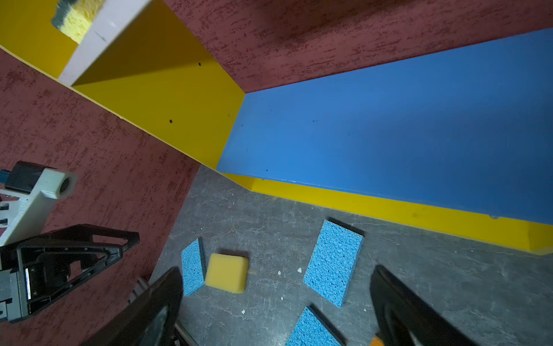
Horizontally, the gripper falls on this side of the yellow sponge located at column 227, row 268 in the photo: right
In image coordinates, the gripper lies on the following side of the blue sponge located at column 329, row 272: left.
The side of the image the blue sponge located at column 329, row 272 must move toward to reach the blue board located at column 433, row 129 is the right.
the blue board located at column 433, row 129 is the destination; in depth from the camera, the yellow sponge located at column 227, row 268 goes closer
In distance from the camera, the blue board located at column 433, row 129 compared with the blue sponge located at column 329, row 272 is closer.
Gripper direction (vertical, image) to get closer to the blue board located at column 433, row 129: up.
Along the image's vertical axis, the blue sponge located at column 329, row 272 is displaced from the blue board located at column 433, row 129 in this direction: down.
